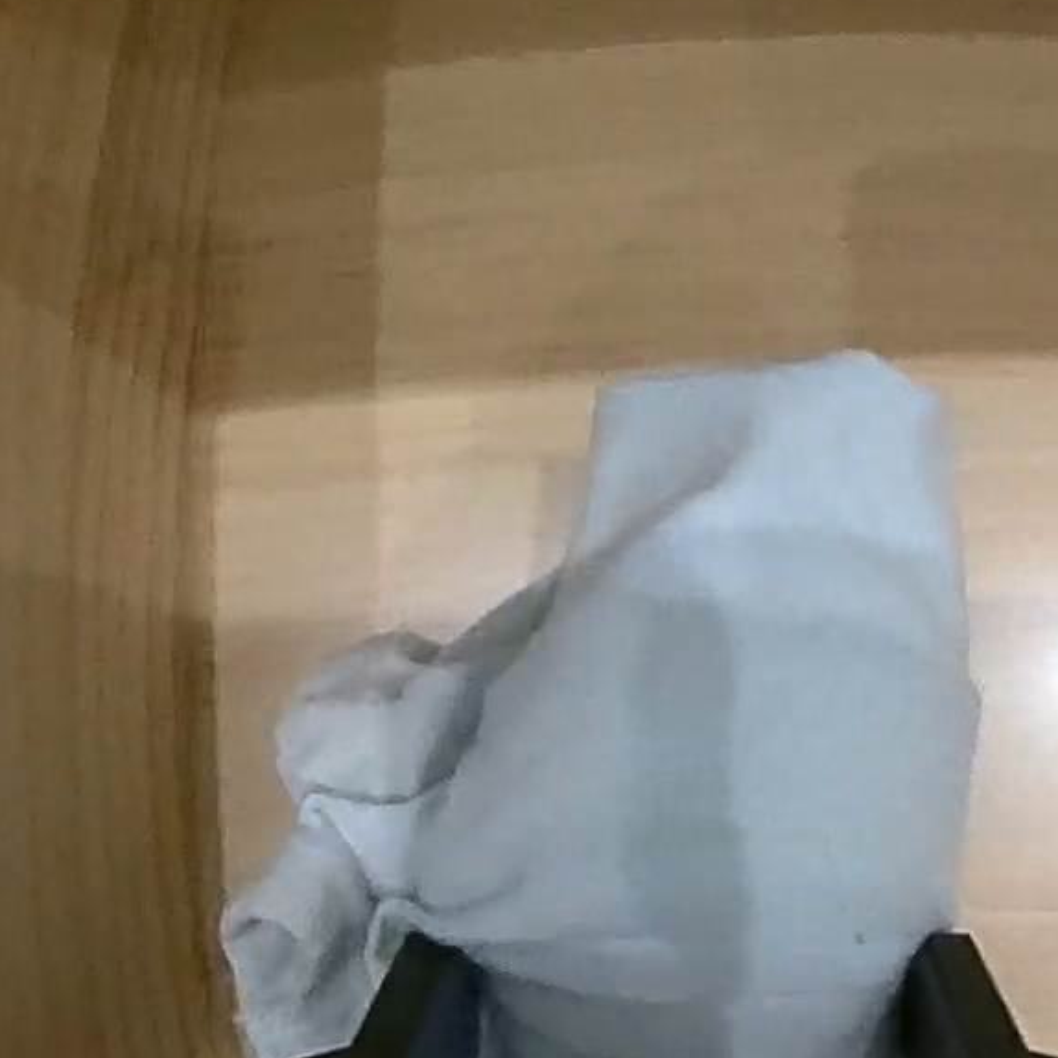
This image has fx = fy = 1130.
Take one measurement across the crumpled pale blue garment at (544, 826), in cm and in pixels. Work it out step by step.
True span ≈ 7.0 cm
Opposite edges: (288, 796), (958, 875)
Span in pixels = √((958 − 288)² + (875 − 796)²) = 675 px
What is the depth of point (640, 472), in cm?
11.3
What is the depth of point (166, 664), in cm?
14.0
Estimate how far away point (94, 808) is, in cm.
11.9
